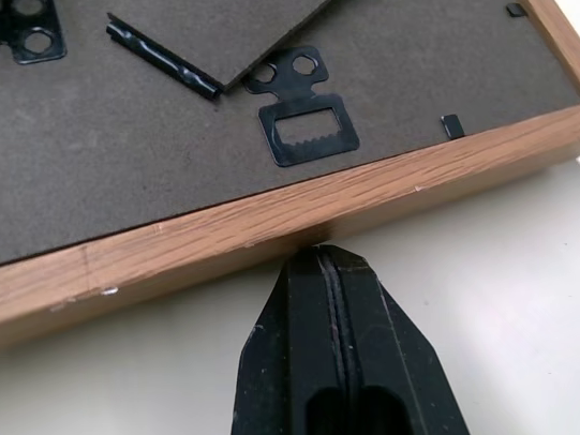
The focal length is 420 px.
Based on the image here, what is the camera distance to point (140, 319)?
0.095m

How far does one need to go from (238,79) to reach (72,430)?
0.083 meters

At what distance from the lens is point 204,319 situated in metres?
0.096

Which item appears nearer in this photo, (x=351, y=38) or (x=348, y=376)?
(x=348, y=376)

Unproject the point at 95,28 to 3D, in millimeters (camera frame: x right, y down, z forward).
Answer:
(-43, -42, 92)

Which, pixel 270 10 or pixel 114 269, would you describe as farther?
pixel 270 10

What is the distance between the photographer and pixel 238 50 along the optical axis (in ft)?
0.309

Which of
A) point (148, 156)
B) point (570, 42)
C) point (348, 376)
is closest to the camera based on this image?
point (348, 376)

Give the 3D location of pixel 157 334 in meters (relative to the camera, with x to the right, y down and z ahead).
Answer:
(-0.030, 0.027, 0.095)

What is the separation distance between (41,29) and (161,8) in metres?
0.027

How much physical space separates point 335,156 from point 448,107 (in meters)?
0.035

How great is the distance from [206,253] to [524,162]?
8.2cm

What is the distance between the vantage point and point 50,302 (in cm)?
6.8

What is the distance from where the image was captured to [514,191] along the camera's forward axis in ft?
0.424

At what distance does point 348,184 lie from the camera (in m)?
0.090

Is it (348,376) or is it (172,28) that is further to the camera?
(172,28)

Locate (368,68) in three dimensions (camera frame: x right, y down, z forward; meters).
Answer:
(0.019, -0.037, 0.105)

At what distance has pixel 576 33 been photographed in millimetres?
124

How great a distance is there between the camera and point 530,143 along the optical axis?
105 mm

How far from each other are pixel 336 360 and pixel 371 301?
0.013 meters

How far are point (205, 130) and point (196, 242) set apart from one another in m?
0.025

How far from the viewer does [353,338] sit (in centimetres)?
6.5

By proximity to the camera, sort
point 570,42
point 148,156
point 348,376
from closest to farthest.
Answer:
point 348,376 < point 148,156 < point 570,42
